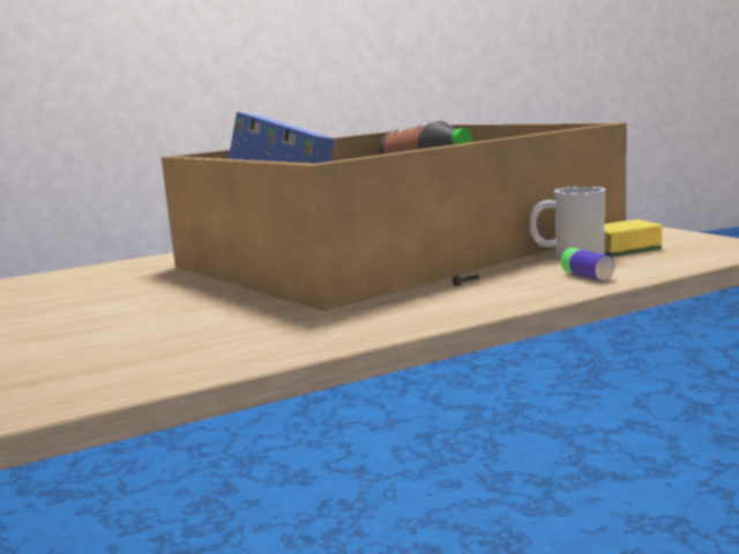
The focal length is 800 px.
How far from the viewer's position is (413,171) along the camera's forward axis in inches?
38.69

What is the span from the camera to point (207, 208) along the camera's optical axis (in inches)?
43.64

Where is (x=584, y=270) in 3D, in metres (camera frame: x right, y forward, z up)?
(0.265, 0.979, 0.008)

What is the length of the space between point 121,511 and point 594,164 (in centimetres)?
159.7

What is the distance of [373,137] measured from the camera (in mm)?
1426

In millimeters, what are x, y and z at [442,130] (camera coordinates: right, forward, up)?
(113, 1225, 225)

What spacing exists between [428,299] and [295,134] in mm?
304

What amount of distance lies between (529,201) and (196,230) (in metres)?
0.48

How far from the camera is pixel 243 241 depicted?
1047 millimetres

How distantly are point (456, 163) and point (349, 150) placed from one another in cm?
40.5

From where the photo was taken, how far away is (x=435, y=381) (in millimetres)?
2928

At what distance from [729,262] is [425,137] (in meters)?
0.47

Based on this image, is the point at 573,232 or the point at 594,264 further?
the point at 573,232

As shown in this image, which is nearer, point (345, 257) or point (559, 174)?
point (345, 257)

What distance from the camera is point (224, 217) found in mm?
1074

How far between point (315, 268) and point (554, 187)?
424 mm

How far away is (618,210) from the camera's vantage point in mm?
1264

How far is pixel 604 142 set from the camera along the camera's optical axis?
47.87 inches

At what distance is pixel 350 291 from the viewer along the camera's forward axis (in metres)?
0.95

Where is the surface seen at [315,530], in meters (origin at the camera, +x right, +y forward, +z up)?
(-0.134, 1.991, -0.635)

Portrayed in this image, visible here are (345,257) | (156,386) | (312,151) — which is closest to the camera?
(156,386)

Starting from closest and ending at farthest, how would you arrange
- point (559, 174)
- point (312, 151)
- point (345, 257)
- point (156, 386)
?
point (156, 386), point (345, 257), point (312, 151), point (559, 174)

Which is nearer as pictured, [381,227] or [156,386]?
[156,386]
